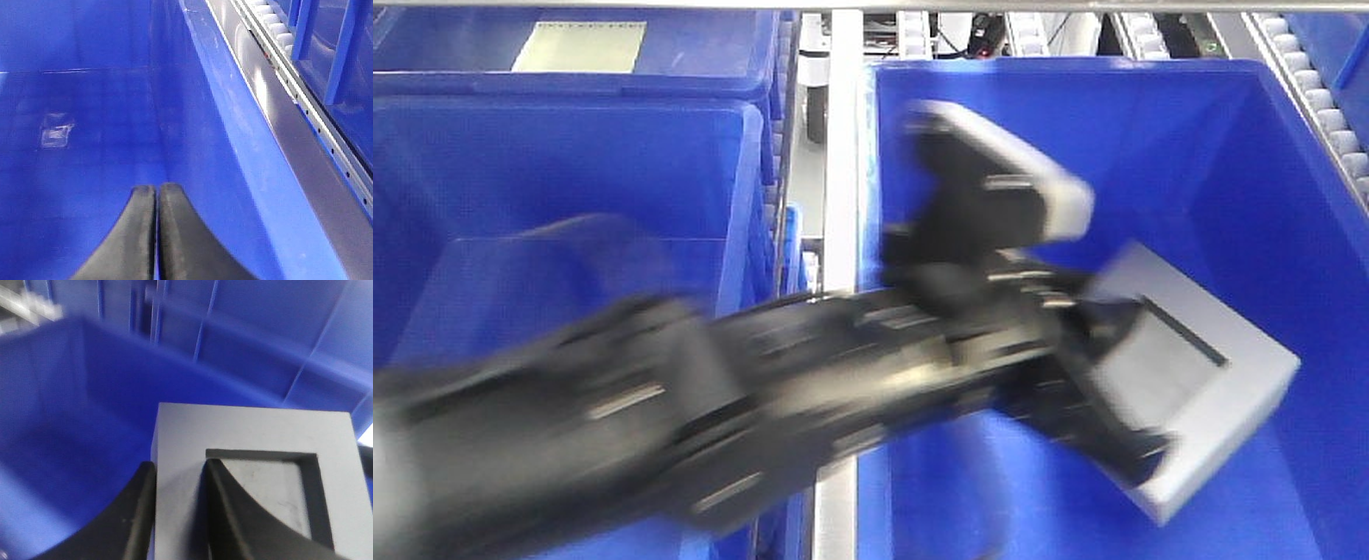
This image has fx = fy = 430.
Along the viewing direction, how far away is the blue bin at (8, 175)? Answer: 38 centimetres
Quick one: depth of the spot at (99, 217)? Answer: 35 centimetres
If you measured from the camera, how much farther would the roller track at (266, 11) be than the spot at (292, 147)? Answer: 33 centimetres
